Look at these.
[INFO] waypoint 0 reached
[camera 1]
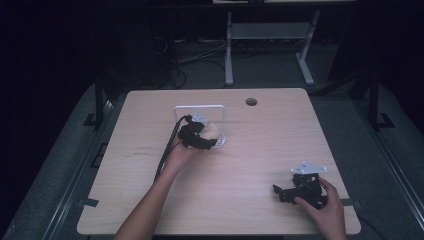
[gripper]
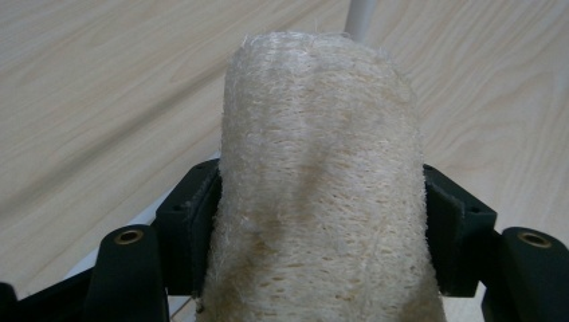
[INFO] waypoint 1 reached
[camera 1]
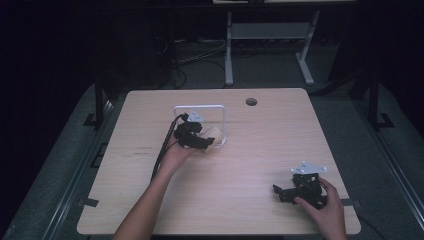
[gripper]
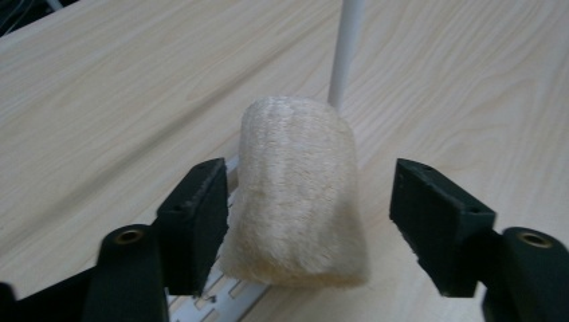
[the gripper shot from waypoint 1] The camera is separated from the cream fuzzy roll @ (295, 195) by 11.7 cm.
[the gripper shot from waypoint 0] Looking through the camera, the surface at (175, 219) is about 6.4 cm away.
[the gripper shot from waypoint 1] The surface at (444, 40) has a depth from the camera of 25.2 cm.
